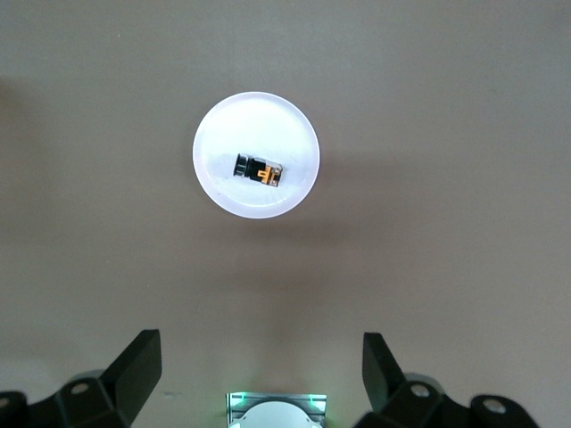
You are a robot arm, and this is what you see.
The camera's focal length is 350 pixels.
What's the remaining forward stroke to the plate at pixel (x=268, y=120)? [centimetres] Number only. 36.1
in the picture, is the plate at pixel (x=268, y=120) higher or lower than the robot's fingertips higher
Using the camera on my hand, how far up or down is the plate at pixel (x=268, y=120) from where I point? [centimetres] 15.7 up
